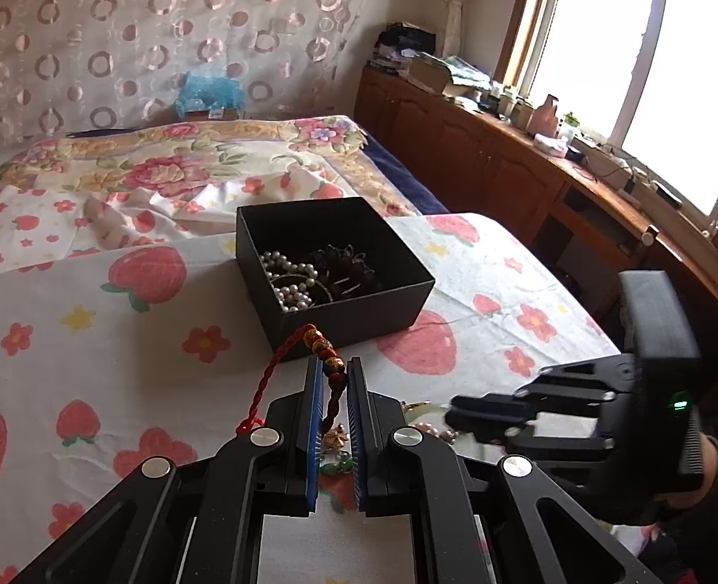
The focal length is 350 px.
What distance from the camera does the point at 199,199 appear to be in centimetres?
77.6

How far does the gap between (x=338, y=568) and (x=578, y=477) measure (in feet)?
0.466

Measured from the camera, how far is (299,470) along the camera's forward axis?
73 millimetres

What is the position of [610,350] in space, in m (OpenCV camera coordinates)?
(0.320, 0.076, 0.360)

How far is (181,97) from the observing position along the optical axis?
1.543 m

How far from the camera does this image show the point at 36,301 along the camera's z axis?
21.2 centimetres

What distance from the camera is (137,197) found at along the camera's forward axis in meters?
0.744

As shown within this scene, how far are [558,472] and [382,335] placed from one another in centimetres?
17.9

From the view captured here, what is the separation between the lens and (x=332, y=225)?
0.335 meters

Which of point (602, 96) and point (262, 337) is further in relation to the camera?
point (602, 96)

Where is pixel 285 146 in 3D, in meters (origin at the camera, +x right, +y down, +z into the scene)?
(-0.263, -0.529, 1.182)

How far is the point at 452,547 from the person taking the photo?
0.162 ft

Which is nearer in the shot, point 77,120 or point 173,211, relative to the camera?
point 173,211

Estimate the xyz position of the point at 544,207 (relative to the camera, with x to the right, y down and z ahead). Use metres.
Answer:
(0.745, -0.326, 1.239)

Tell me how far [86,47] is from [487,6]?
2226mm

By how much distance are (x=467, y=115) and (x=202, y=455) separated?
1666 millimetres

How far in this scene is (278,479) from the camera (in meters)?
0.070

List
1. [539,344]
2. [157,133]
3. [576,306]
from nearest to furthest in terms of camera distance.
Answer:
[539,344], [576,306], [157,133]

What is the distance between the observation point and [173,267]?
28.9cm

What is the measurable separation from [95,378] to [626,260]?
1.401 m

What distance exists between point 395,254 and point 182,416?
21.5cm

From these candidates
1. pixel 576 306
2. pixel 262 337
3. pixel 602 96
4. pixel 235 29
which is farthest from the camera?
pixel 235 29

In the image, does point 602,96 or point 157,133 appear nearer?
point 157,133
